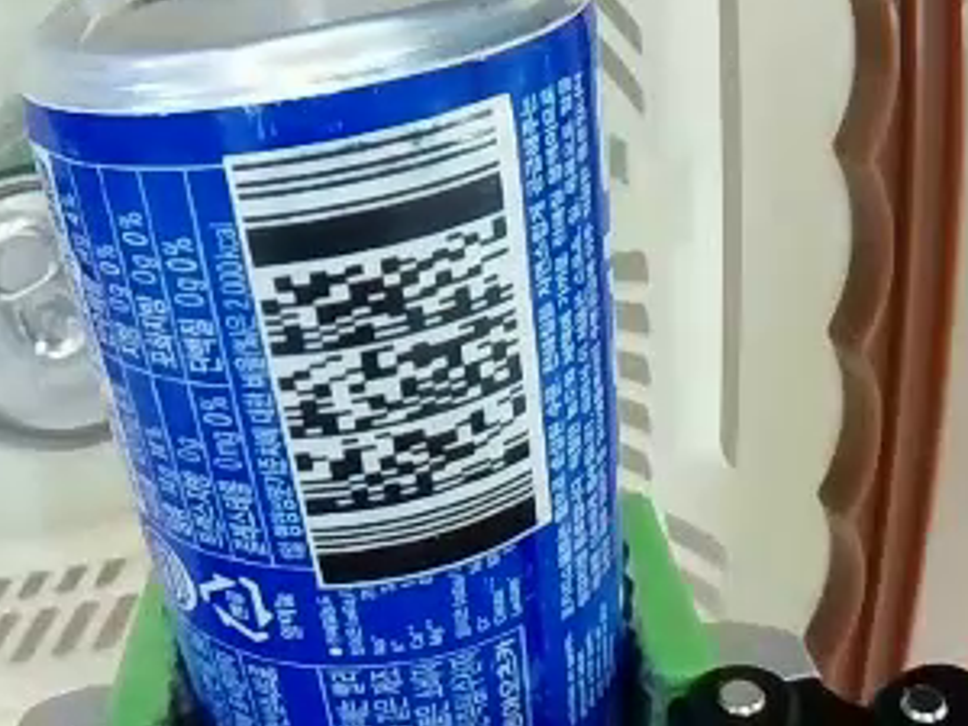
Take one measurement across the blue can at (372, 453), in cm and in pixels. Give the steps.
Physical size ≈ 4.7 cm
Edges: (130, 469), (616, 437)
Apparent size = √((616 − 130)² + (469 − 437)²) = 487 px
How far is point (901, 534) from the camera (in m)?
0.16
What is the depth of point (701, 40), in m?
0.19
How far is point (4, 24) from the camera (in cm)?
30.4
